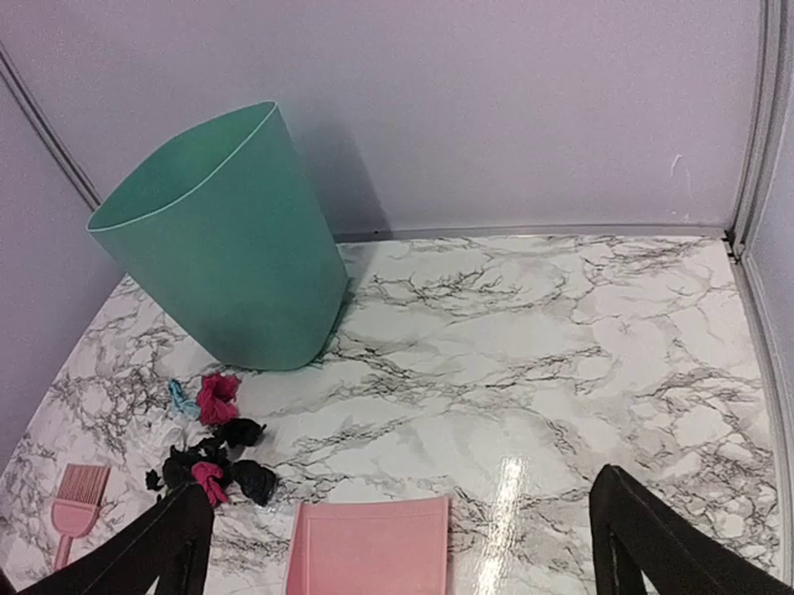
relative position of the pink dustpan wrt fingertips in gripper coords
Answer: 0.1 inches to the left; 10.1 inches down; 5.4 inches forward.
